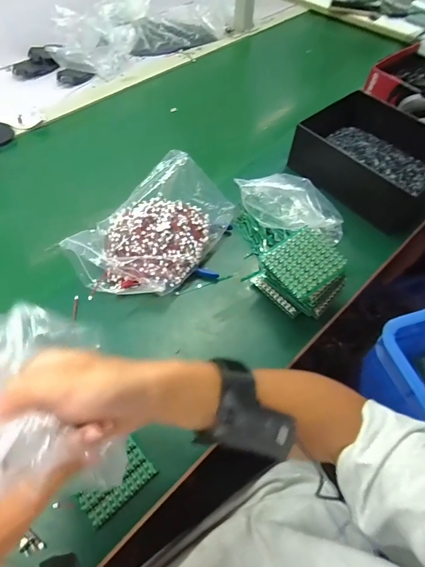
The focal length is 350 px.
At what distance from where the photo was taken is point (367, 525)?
0.975 feet

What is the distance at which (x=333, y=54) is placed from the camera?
4.059 ft

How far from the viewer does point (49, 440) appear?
0.757 feet

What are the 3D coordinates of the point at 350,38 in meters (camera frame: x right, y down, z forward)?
(0.456, -0.809, 1.160)

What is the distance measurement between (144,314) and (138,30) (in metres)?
0.832

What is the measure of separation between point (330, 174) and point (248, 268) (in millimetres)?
245

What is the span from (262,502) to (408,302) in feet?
2.571

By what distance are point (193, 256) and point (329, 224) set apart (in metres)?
0.232

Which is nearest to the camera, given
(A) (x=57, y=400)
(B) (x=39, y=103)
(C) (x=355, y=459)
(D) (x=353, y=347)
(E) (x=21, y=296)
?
(A) (x=57, y=400)

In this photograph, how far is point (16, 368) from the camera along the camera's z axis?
0.836 ft

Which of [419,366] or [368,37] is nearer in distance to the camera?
[419,366]

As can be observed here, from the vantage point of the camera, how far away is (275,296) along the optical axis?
0.496 metres

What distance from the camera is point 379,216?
0.604 meters

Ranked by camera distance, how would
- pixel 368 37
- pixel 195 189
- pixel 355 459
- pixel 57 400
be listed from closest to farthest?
pixel 57 400 → pixel 355 459 → pixel 195 189 → pixel 368 37

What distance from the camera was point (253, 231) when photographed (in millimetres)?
567

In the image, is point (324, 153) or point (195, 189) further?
point (324, 153)

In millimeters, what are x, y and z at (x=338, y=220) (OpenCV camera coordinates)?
(201, -102, 562)

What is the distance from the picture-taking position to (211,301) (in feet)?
1.606

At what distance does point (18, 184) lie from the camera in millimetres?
646

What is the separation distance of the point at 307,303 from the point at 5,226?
57.4cm

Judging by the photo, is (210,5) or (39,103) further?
(210,5)

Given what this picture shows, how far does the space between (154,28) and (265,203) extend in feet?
2.224

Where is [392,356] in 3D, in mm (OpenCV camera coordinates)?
(269, 109, 524)
